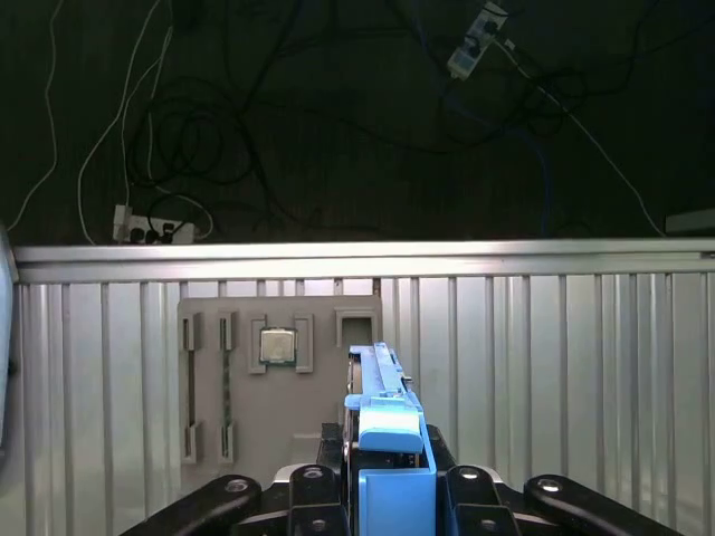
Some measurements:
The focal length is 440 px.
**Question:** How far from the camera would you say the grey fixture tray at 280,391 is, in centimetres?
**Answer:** In this image, the depth of the grey fixture tray at 280,391 is roughly 44.8 cm.

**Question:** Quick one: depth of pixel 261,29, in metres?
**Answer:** The camera sees pixel 261,29 at a depth of 1.284 m.

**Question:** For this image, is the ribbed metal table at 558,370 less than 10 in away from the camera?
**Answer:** no

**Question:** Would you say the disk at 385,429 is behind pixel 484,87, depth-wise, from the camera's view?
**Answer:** no

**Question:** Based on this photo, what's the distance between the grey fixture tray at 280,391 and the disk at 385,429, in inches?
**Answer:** Measured in 3D, the distance from the grey fixture tray at 280,391 to the disk at 385,429 is 13.4 in.

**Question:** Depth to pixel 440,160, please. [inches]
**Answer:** Seen from the camera, pixel 440,160 lies at a depth of 51.7 in.

